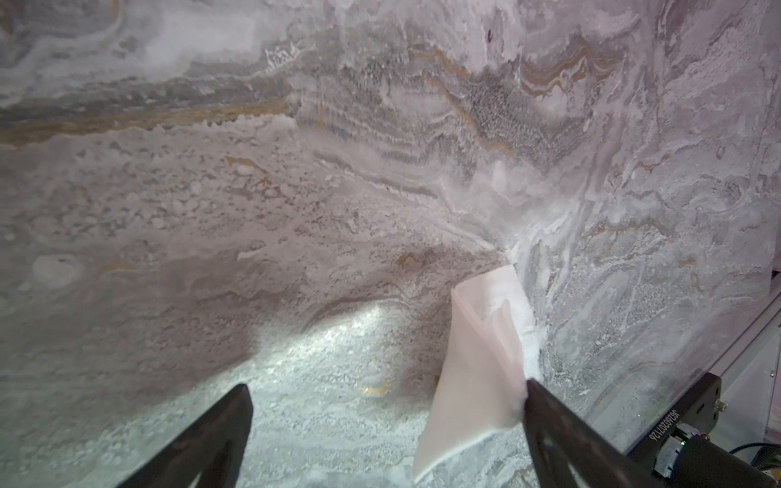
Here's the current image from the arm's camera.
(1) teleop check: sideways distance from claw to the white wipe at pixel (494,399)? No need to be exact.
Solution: 4cm to the right, more or less.
